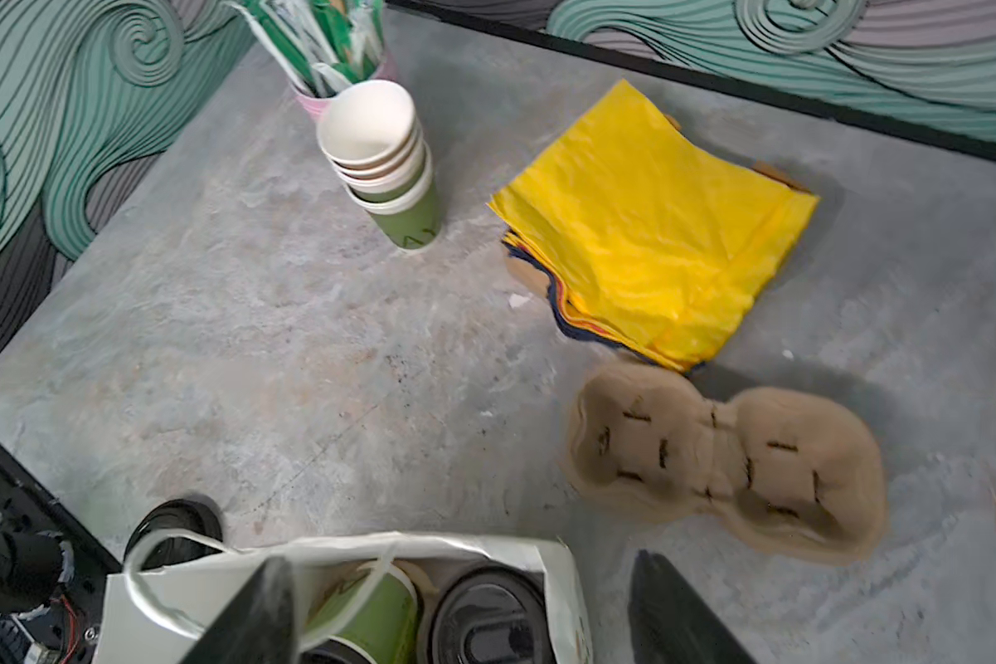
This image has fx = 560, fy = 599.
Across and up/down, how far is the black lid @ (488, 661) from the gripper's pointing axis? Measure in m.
0.021 to the right / 0.262 down
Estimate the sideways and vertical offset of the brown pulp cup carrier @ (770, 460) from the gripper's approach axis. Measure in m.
0.246 to the right / 0.231 down
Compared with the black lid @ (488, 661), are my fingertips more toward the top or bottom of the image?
top
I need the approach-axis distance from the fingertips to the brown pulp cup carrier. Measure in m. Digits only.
0.268
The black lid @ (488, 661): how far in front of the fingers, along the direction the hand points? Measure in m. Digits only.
0.142
